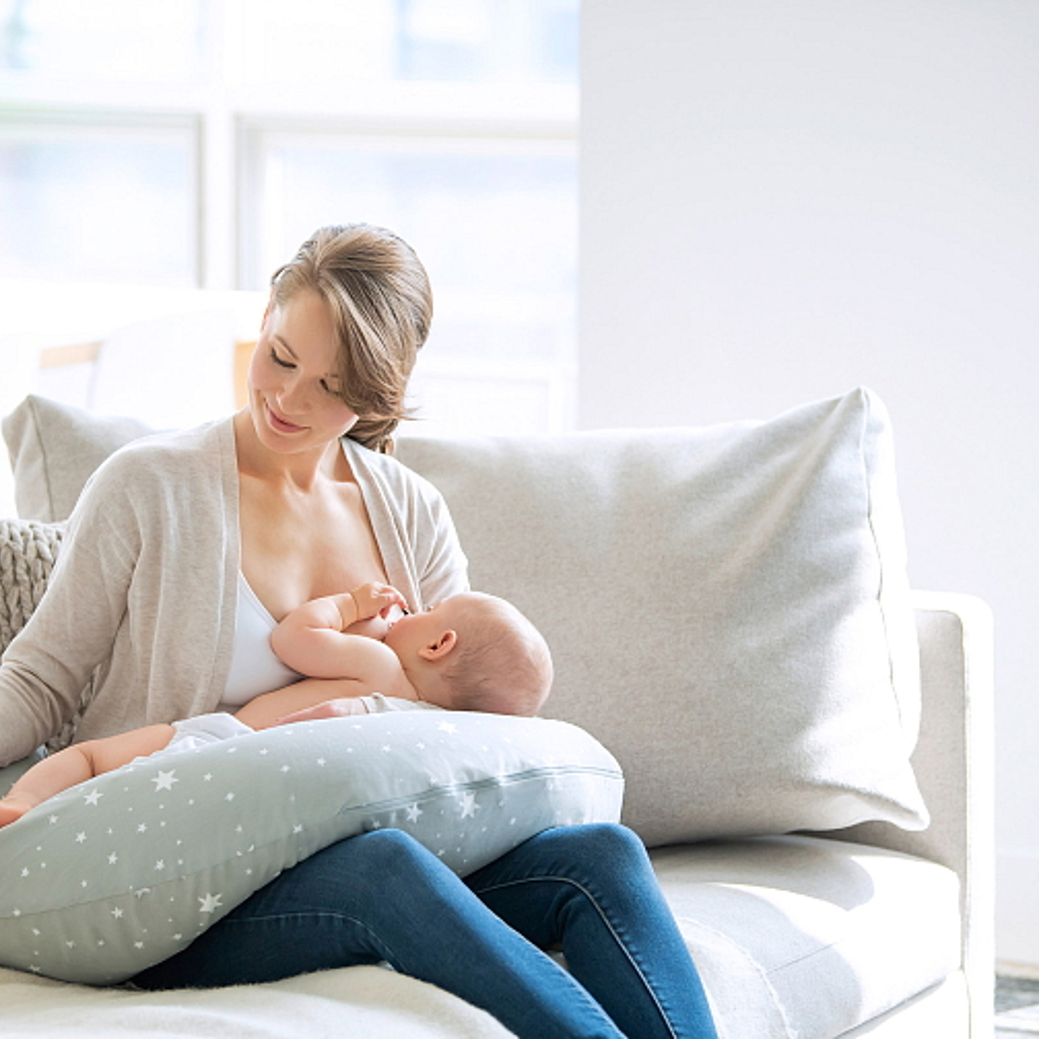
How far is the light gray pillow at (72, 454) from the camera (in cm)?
319.4
